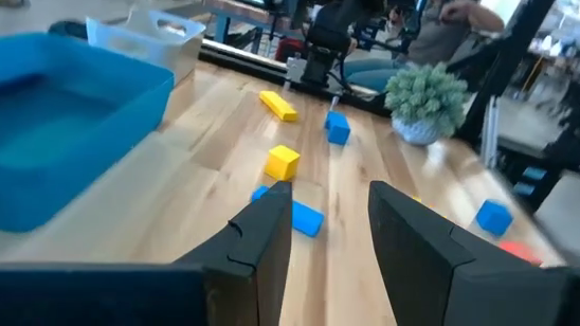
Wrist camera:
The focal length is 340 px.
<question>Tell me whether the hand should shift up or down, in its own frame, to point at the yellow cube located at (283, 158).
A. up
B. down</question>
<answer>B. down</answer>
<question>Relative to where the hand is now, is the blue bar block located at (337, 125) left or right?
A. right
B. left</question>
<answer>A. right</answer>
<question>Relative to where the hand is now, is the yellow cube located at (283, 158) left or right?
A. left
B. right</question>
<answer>A. left</answer>
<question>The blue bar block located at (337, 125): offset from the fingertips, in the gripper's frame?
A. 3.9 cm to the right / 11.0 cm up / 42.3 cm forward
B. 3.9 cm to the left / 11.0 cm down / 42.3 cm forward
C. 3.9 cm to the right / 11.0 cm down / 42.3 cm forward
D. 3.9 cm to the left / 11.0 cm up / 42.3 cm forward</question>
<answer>C. 3.9 cm to the right / 11.0 cm down / 42.3 cm forward</answer>
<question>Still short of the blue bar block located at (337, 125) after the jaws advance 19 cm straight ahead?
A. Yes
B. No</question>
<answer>A. Yes</answer>
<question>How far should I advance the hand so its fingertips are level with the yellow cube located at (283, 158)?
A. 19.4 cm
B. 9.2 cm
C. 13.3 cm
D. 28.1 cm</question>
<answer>D. 28.1 cm</answer>
